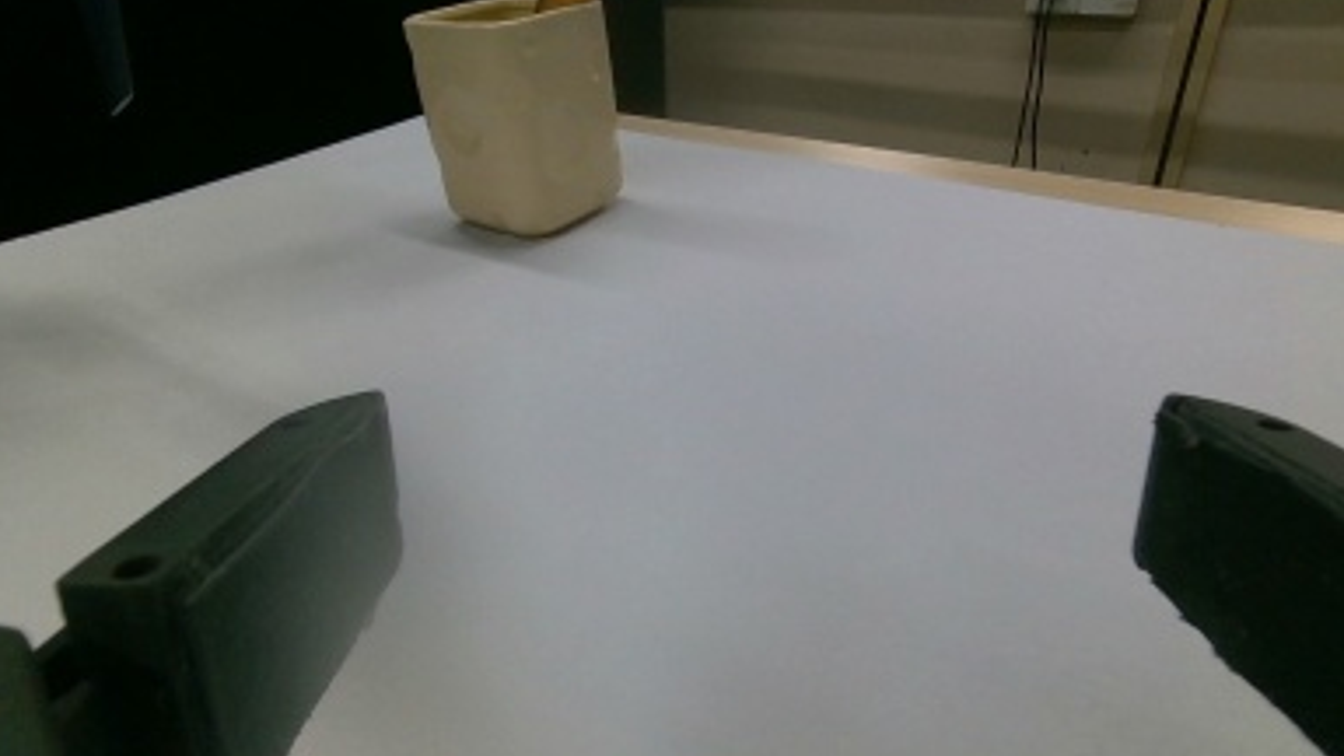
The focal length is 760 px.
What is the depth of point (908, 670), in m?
0.17
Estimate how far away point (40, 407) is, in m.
0.30
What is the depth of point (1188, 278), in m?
0.32
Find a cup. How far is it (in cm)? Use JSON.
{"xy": [512, 75], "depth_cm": 35.5}
